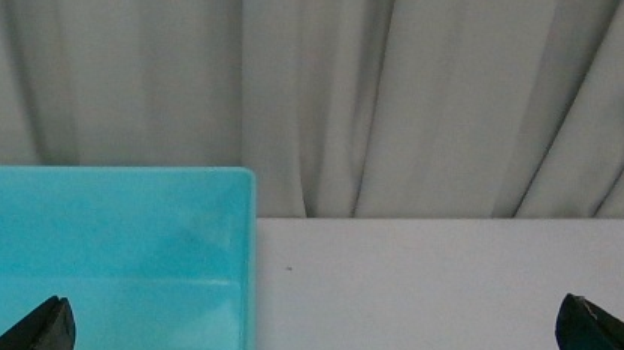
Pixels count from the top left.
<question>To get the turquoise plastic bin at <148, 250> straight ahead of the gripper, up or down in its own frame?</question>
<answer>down</answer>
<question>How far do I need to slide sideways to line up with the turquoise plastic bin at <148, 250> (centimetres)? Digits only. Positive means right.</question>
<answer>-8.5</answer>
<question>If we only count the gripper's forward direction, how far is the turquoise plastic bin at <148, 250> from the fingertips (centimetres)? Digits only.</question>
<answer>28.1</answer>
